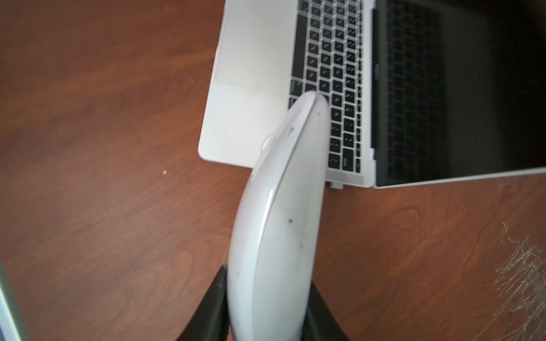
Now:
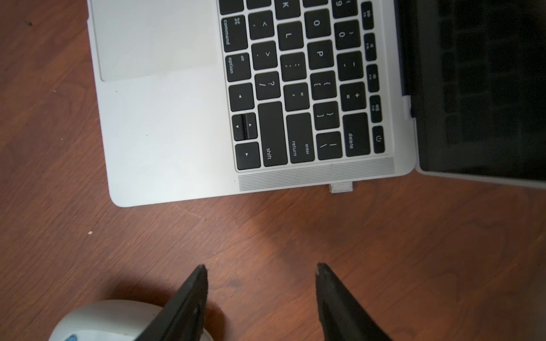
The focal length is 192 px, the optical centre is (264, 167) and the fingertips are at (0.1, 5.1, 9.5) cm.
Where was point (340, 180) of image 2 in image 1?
[337, 181]
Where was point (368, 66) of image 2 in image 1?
[357, 128]
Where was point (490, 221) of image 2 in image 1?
[403, 227]
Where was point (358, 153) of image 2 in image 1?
[347, 169]
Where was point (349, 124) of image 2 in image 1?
[345, 153]
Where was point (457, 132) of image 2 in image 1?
[393, 171]
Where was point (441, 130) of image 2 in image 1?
[386, 168]
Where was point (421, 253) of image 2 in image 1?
[371, 238]
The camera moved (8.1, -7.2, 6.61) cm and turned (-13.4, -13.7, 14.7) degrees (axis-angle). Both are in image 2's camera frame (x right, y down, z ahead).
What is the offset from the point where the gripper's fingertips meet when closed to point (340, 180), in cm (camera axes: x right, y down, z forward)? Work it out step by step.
Match in image 1: (337, 181)
Lens distortion: small
Corrected for the turn = (337, 181) rotated by (13.4, 13.7, -14.7) degrees = (393, 106)
Parallax in y = 106 − 180 = -74 px
Pixels from centre = 106 − 167 = -61 px
Depth = (focal length × move down − pixels from centre × move ahead) / parallax = (192 × (-7.2) − (-61) × 6.61) / (-74) = (-1382.4 − (-403.21)) / (-74) = -979.19 / (-74) = 13.2 cm
Right of the camera = (x − centre x) × depth / focal length = (340 − 264) × 13.2 / 192 = 5.2 cm
Down from the camera = (y − centre y) × depth / focal length = (180 − 167) × 13.2 / 192 = 0.9 cm
From the fingertips = (right, down, depth) − fingertips = (5.2, 0.9, 13.2) − (0.1, 5.1, 9.5) = (5.1, -4.2, 3.7) cm
Between the fingers? no
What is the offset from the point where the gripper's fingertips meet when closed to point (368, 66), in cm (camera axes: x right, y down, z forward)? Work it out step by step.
Match in image 1: (357, 128)
Lens distortion: small
Corrected for the turn = (357, 128) rotated by (13.4, 13.7, -14.7) degrees = (412, 30)
Parallax in x = 412 − 368 = 44 px
Pixels from centre = 412 − 264 = 148 px
Depth = (focal length × move right − pixels from centre × move ahead) / parallax = (192 × 8.1 − 148 × 6.61) / 44 = (1555.2 − 978.28) / 44 = 576.92 / 44 = 13.1 cm
Right of the camera ≈ 7.1 cm
Down from the camera ≈ -6.5 cm
From the fingertips = (right, down, depth) − fingertips = (7.1, -6.5, 13.1) − (0.1, 5.1, 9.5) = (7.0, -11.6, 3.6) cm
Between the fingers? no
